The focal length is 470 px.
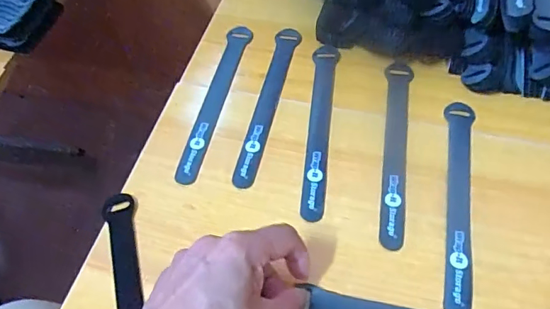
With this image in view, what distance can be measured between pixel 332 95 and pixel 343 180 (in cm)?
9.8

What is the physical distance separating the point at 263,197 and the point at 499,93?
9.69 inches

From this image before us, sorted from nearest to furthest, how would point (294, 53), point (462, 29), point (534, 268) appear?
point (534, 268)
point (462, 29)
point (294, 53)

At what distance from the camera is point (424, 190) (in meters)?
0.388

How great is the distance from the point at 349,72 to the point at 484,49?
0.413ft

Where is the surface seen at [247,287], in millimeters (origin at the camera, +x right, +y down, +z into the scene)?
(-16, 78, 275)

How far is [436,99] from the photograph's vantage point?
441mm

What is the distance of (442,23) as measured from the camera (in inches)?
17.09

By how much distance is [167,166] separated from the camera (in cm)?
41.4

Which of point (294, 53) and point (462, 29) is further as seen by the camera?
point (294, 53)

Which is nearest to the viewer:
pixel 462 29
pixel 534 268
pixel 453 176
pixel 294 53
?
pixel 534 268

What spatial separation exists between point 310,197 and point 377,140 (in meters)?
0.086

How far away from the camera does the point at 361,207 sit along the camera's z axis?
38.3cm

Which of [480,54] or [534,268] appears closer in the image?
[534,268]

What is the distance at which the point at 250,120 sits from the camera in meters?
0.441

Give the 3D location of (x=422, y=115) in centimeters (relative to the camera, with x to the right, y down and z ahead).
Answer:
(13.7, -3.6, 43.2)

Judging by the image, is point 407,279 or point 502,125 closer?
point 407,279

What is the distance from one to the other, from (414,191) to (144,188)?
0.754 feet

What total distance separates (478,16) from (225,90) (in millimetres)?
246

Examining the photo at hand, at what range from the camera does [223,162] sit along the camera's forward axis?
0.414m

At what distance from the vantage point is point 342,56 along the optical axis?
0.484 meters

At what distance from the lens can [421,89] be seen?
0.450 m

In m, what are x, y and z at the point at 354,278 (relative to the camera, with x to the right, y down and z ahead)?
(0.059, 0.092, 0.348)
